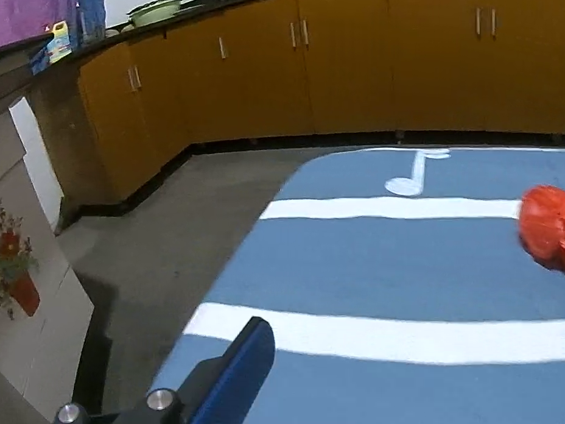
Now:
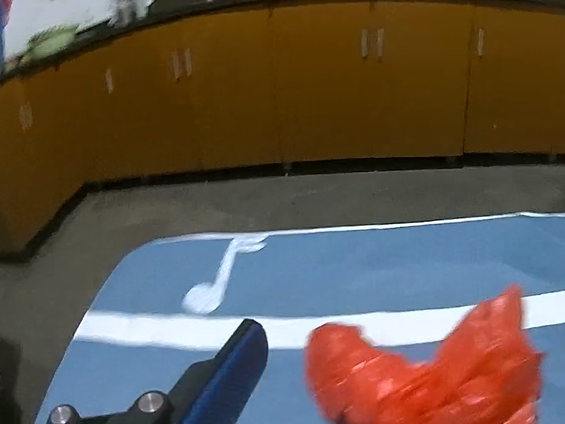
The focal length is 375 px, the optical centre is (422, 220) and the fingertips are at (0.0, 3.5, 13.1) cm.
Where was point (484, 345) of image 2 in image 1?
out of view
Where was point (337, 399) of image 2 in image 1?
[555, 233]
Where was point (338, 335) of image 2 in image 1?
[550, 191]
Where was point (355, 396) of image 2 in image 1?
out of view
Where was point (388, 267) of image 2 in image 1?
[559, 172]
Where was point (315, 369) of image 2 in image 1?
[534, 215]
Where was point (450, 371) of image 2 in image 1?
out of view
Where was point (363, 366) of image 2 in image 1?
out of view
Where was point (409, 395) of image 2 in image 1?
out of view
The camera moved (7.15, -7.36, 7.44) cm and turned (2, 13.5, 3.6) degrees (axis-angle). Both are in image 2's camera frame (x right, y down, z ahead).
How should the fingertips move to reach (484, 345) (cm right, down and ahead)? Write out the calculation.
Match in image 1: out of view, so can't triangulate
Estimated depth ~ 13.8 cm
Right of the camera ~ 2.4 cm
Down from the camera ~ 4.8 cm
From the fingertips = (right, down, depth) - fingertips = (2.4, 4.8, 13.8) - (0.0, 3.5, 13.1) = (2.4, 1.3, 0.7) cm
Between the fingers? maybe
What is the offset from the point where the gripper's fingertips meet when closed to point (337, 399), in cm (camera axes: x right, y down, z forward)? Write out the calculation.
Match in image 1: (555, 233)
Lens distortion: too large to triangulate
Estimated depth ~ 16.4 cm
Right of the camera ~ -4.1 cm
Down from the camera ~ 8.7 cm
From the fingertips = (right, down, depth) - fingertips = (-4.1, 8.7, 16.4) - (0.0, 3.5, 13.1) = (-4.1, 5.2, 3.3) cm
Between the fingers? no
